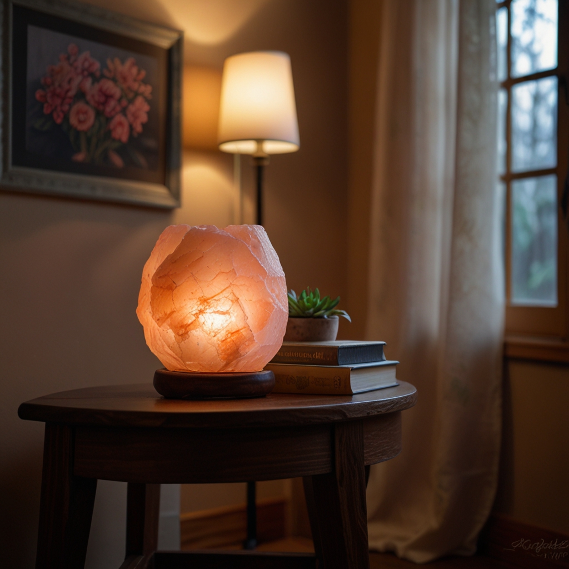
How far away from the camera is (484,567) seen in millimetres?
1801

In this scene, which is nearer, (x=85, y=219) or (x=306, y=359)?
(x=306, y=359)

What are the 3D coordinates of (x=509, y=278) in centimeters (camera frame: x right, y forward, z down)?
(74, 196, -2)

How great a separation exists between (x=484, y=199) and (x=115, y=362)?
3.98 feet

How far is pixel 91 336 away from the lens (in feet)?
5.50

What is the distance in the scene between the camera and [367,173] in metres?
2.30

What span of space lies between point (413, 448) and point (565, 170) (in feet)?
3.24

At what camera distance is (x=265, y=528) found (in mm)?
2096

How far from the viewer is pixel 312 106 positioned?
7.41 feet

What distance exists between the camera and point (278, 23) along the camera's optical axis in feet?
7.07

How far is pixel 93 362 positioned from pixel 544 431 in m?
1.33

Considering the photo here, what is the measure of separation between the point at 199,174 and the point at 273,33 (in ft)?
2.05

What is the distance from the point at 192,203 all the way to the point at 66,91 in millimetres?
498

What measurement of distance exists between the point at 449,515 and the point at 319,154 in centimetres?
135

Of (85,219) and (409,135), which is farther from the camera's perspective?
(409,135)

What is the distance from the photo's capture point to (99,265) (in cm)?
170

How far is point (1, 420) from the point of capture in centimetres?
150

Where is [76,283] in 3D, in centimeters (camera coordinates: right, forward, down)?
(-57, 165, 0)

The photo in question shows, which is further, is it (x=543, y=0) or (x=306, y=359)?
(x=543, y=0)

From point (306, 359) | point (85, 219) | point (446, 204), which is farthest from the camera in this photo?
point (446, 204)

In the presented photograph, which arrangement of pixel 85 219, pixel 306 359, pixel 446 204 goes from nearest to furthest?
pixel 306 359
pixel 85 219
pixel 446 204

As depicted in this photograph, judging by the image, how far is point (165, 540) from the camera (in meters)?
1.77

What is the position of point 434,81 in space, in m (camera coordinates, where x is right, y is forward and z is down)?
(0.50, 1.98, -0.67)
